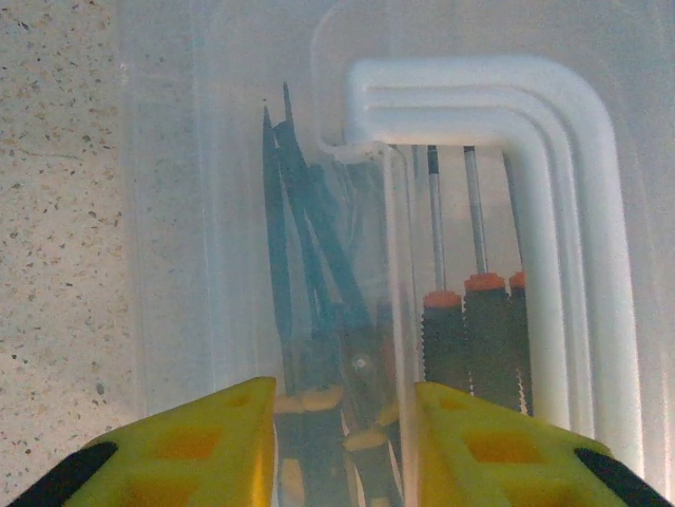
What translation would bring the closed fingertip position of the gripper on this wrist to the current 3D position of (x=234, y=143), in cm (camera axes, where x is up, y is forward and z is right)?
(9.1, 12.1, -5.5)

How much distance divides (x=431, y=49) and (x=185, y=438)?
164 millimetres

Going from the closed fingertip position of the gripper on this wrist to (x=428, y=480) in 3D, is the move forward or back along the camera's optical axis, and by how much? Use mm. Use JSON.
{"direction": "back", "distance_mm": 26}

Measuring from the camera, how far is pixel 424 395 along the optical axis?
8.0 cm

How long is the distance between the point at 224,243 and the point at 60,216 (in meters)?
0.079

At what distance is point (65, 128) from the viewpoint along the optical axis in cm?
19.9

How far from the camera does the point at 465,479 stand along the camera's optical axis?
0.180ft

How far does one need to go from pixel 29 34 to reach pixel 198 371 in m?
0.184

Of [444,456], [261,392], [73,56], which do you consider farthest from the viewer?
[73,56]

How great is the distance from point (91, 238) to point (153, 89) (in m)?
0.081

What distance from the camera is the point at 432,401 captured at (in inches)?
3.07

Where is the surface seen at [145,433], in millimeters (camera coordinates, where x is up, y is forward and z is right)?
(-30, 67, -32)

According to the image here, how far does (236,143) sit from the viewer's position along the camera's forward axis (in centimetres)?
21.4

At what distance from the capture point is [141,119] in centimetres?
20.7

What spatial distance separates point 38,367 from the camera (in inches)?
7.65

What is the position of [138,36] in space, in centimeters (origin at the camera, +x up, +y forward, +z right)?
(11.0, 20.7, -10.1)

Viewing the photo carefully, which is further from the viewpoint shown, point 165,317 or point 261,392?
point 165,317

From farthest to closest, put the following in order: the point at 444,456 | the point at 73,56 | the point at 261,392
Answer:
the point at 73,56
the point at 261,392
the point at 444,456

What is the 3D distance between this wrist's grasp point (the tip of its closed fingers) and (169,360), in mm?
144

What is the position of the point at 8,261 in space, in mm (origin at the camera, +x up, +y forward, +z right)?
(-4, 193, -156)

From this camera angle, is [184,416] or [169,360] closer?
[184,416]

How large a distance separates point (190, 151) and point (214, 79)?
0.040 meters

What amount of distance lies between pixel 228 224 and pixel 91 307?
0.078 meters

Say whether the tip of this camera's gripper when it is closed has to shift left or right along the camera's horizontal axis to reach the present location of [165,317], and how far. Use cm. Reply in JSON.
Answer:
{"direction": "left", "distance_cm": 8.8}

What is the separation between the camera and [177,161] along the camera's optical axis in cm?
21.0

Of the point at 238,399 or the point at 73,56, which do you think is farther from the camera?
the point at 73,56

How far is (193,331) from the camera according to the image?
0.208 m
